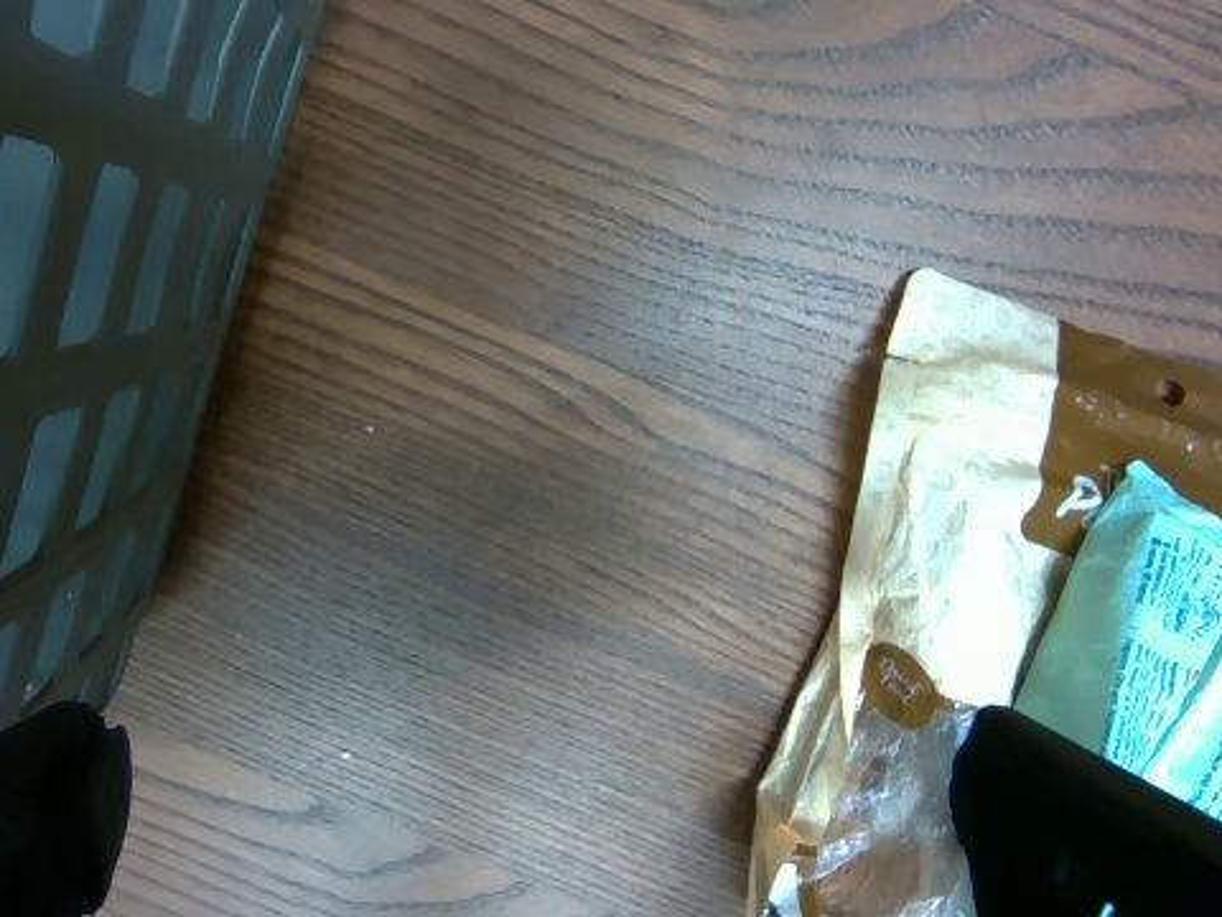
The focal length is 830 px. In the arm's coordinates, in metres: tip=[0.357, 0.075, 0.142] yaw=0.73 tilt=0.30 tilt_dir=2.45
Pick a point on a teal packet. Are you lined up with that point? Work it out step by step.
Teal packet: pixel (1174, 663)
Spot straight below the gripper: (532, 491)
Offset right in the picture ≈ 0.153 m
Offset up in the picture ≈ -0.028 m
Picture right, in the arm's axes = (cos(yaw), sin(yaw)) = (cos(0.73), sin(0.73)) = (0.745, 0.667)
Picture up, in the arm's axes = (-sin(yaw), cos(yaw)) = (-0.667, 0.745)
Move = offset right · picture right + offset up · picture up = 0.153 · (0.745, 0.667) + (-0.028) · (-0.667, 0.745) = (0.133, 0.081) m
Goal = tip + move = (0.357, 0.075) + (0.133, 0.081) = (0.490, 0.156) m
Length of the move = √(0.133² + 0.081²) = 0.156 m
Lined up (within 0.02 m)? 0.156 ≥ 0.02, so no
